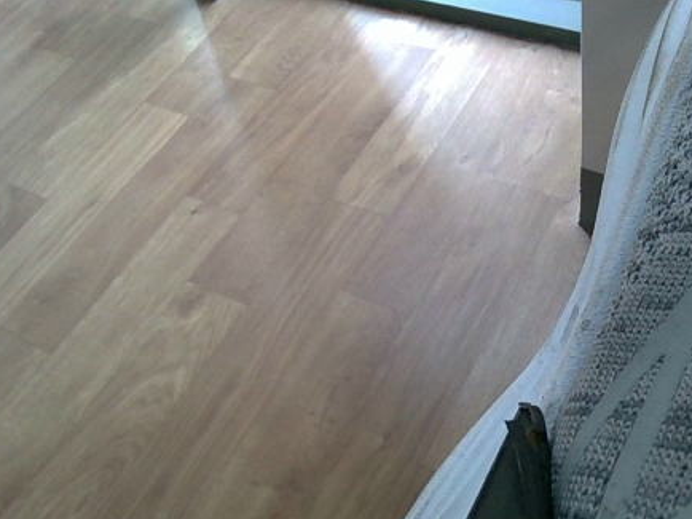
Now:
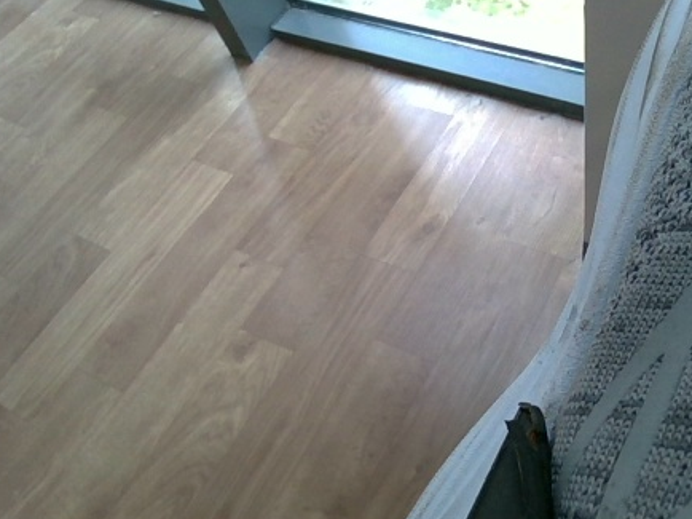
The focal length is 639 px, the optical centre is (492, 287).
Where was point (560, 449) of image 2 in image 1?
on the gripper
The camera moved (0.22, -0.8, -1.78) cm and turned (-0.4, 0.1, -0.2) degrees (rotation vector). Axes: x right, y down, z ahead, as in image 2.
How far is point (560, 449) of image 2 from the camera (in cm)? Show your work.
Match in image 1: it moves with the camera, so can't triangulate
Estimated depth ~ 8.8 cm
